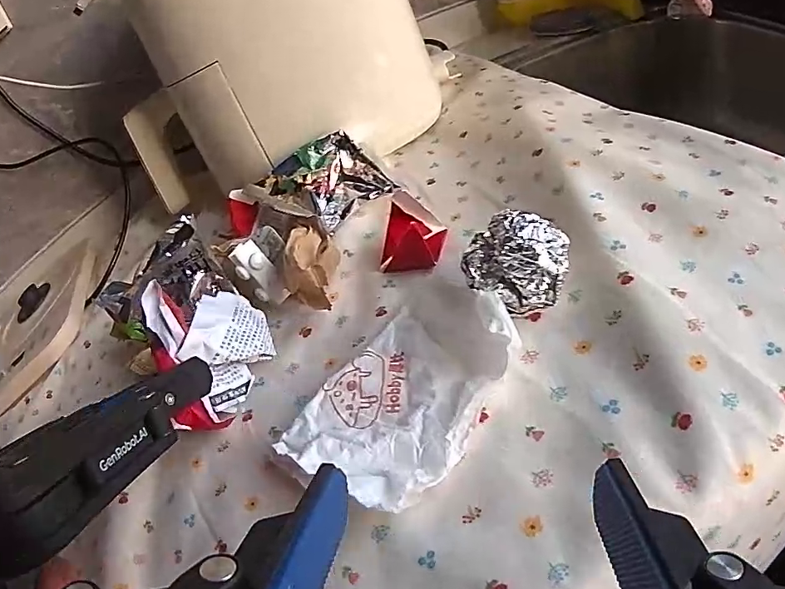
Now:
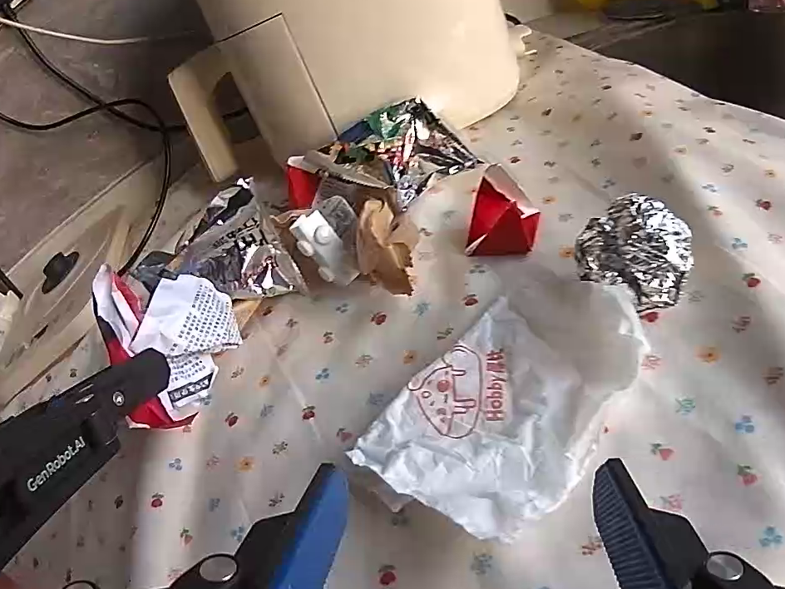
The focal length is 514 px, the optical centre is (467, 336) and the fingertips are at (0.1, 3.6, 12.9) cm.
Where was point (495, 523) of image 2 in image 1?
[384, 496]
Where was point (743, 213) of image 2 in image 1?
[627, 216]
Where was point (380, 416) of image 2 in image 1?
[300, 413]
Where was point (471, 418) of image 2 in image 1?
[374, 411]
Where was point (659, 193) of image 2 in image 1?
[544, 205]
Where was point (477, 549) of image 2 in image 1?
[377, 521]
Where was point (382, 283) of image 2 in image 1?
[306, 301]
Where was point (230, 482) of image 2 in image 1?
[183, 478]
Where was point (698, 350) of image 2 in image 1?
[574, 343]
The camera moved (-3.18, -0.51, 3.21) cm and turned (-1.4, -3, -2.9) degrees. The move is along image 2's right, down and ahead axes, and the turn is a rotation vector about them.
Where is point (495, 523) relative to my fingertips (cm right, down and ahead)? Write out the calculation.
Same point in image 1: (384, 496)
Lens distortion: small
Without the rotation = (384, 496) rotated by (1.4, 3, 2.9) degrees = (404, 478)
Parallax in x = 404 − 495 = -91 px
Pixels from centre = 404 − 467 = -63 px
Depth = (focal length × move right − pixels from centre × move ahead) / parallax = (514 × (-3.18) − (-63) × 3.21) / (-91) = (-1634.52 − (-202.23)) / (-91) = -1432.29 / (-91) = 15.7 cm
Right of the camera ≈ 0.9 cm
Down from the camera ≈ 6.0 cm
Offset = (right, down, depth) − fingertips = (0.9, 6.0, 15.7) − (0.1, 3.6, 12.9) = (0.8, 2.4, 2.8) cm
Would the fingertips close on that exact spot? no
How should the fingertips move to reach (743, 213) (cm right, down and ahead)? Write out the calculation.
Same point in image 1: (627, 216)
Lens distortion: too large to triangulate
Depth by eye ≈ 21.0 cm
Right of the camera ≈ 12.9 cm
Down from the camera ≈ -5.8 cm
Offset = (right, down, depth) − fingertips = (12.9, -5.8, 21.0) − (0.1, 3.6, 12.9) = (12.8, -9.4, 8.1) cm
Would the fingertips close on that exact spot? no
